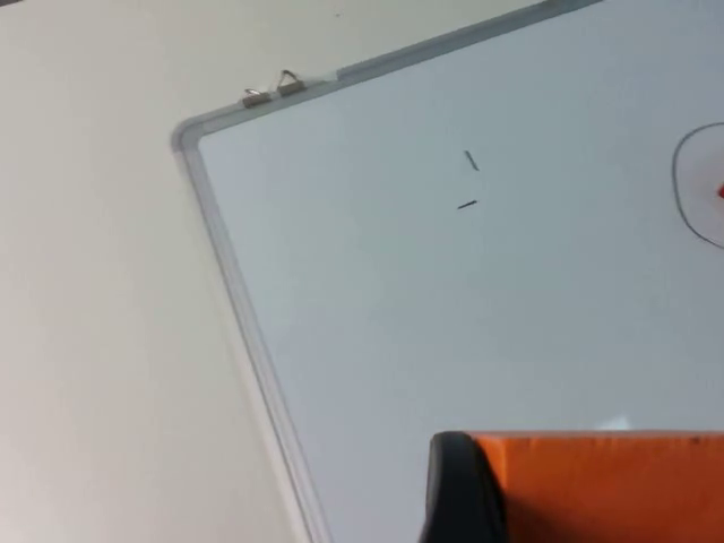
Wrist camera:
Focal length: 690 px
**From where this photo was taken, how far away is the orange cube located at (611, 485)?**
The orange cube located at (611, 485) sits about 10.8 cm away.

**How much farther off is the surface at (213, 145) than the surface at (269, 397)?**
8.0 cm behind.

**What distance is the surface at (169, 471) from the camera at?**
39.0 cm, roughly.

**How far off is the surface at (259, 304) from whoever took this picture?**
43.0 cm.

